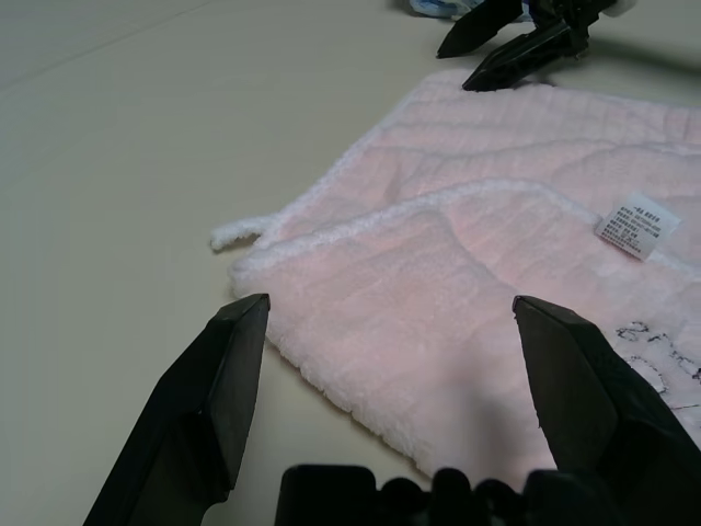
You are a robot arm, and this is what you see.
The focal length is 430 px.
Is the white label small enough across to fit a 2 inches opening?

yes

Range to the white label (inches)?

8.5 inches

